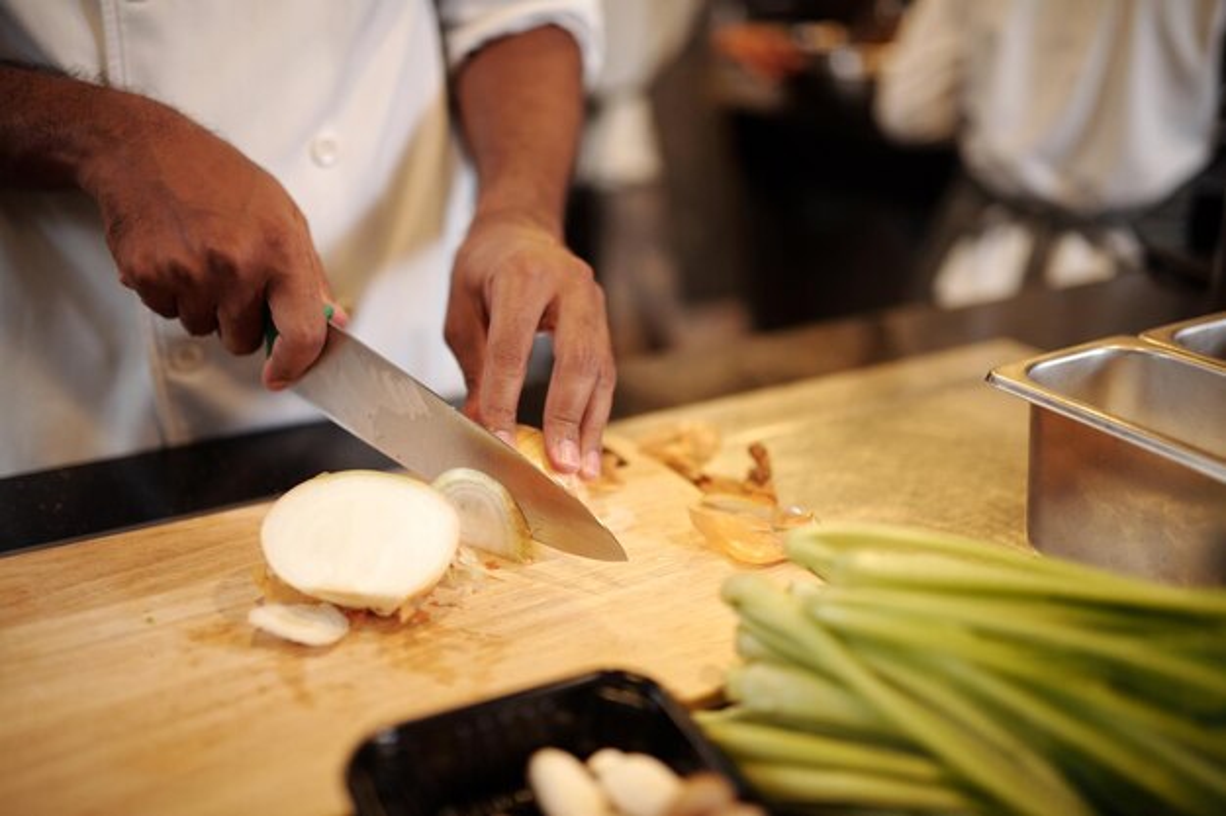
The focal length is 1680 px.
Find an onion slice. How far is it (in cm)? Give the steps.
Location: (361, 539)
Edge pixels: (261, 539), (459, 539)
Span in pixels = 459 - 261 = 198 px
Physical span ~ 9.3 cm
Distance from the camera = focal length * physical span / span in pixels = 1680 * 9.3 / 198 = 78.9 cm
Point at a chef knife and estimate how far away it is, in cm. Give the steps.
Location: (441, 441)
Edge pixels: (316, 362), (625, 558)
Span in pixels = sqrt((625 - 316)**2 + (558 - 362)**2) = 366 px
Physical span ~ 18.5 cm
Distance from the camera = focal length * physical span / span in pixels = 1680 * 18.5 / 366 = 84.9 cm
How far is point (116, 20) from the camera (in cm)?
92.9
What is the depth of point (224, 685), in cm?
75.3
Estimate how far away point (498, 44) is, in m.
1.074
